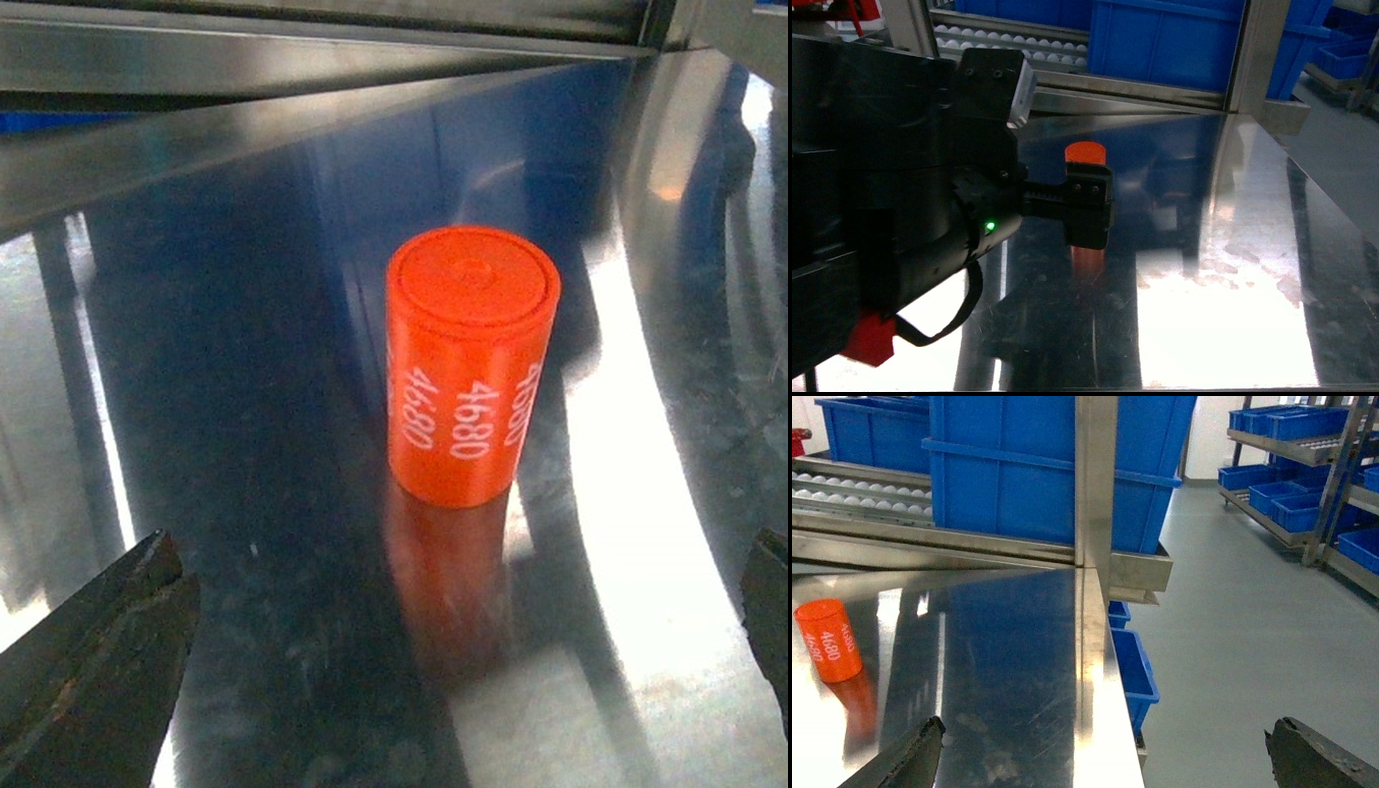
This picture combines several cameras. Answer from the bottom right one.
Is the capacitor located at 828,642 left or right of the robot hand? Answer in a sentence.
Relative to the end effector, the capacitor located at 828,642 falls on the left.
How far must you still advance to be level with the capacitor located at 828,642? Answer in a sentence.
Measured along the approach axis, the fingertips are short of the capacitor located at 828,642 by 29.2 cm.
